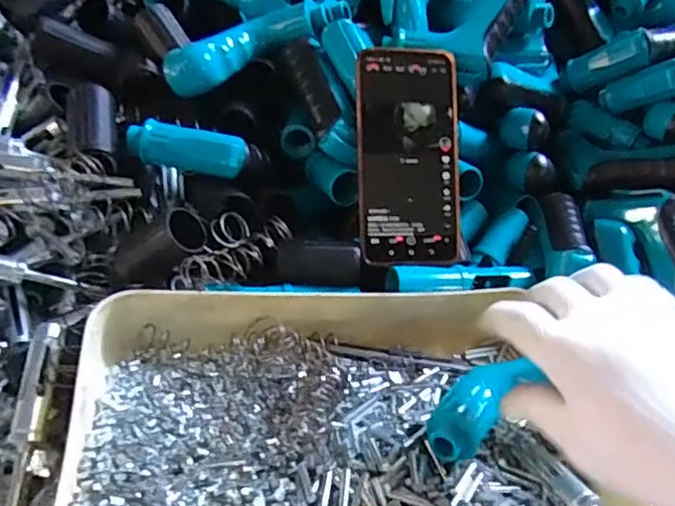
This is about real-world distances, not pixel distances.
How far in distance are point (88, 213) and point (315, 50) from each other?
214 millimetres

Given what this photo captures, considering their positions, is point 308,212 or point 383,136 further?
point 308,212

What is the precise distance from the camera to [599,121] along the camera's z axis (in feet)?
1.880

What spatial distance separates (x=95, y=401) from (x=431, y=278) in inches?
9.43

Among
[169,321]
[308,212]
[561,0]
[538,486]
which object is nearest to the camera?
[538,486]

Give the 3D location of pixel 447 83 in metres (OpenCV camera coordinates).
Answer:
(0.085, -0.130, 0.472)

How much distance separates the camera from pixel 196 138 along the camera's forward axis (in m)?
0.452

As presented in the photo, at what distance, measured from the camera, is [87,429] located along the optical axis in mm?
365

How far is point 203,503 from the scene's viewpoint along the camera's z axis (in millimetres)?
335

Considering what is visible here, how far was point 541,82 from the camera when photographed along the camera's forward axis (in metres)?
0.570

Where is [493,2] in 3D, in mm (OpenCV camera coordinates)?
(126, -202, 493)

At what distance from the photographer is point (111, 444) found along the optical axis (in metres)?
0.363

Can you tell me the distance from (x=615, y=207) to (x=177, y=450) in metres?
0.400

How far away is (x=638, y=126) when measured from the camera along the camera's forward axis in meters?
0.559

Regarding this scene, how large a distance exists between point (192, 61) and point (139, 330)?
0.686ft

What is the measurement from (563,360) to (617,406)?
0.101ft

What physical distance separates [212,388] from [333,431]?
0.299 feet

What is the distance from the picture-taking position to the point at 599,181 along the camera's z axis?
1.754ft

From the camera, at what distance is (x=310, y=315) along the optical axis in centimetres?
44.8

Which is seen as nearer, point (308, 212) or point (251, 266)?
point (251, 266)

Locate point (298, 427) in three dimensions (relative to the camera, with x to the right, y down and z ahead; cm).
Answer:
(-2.4, 10.9, 38.3)

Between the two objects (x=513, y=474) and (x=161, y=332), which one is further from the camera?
(x=161, y=332)

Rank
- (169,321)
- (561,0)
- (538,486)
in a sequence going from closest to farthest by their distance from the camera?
(538,486)
(169,321)
(561,0)
